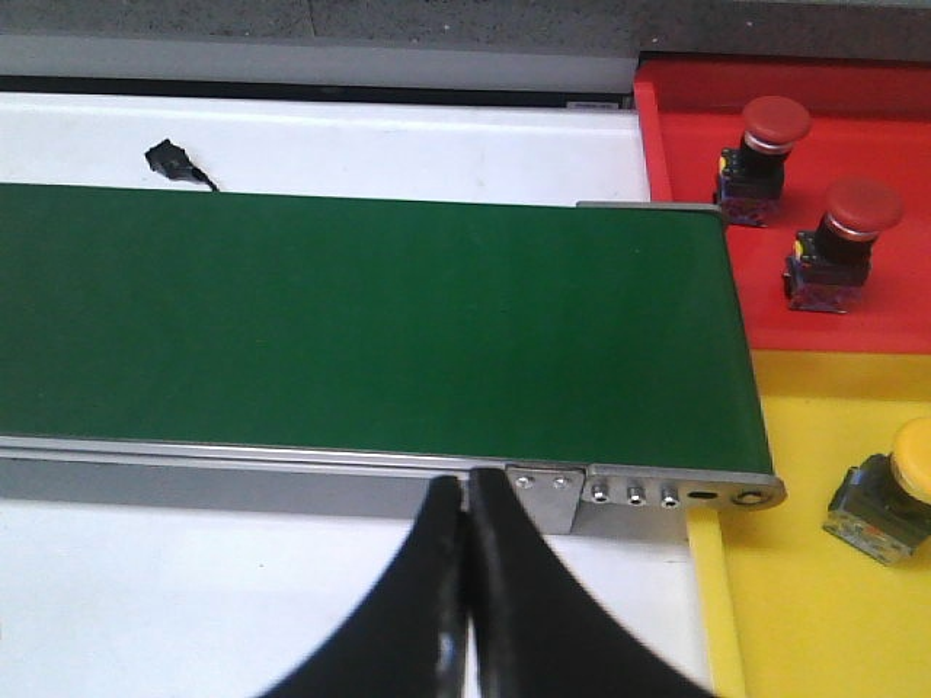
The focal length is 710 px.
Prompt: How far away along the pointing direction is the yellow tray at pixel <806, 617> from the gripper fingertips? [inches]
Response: approx. 6.3in

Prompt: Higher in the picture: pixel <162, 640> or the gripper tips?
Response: the gripper tips

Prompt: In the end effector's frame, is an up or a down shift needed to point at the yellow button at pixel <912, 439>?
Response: down

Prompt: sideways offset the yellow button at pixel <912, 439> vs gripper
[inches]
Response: right by 7.0in

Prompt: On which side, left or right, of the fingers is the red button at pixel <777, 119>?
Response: right

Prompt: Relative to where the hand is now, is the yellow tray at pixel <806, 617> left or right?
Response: right

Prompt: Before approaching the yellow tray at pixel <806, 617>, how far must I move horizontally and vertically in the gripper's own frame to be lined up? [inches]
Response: right by 5.9in, then down by 6.3in

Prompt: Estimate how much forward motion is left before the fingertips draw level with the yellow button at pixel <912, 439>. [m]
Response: approx. 0.160m

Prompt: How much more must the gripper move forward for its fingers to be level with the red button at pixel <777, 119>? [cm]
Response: approx. 32.8cm

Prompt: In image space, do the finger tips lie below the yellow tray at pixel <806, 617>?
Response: no

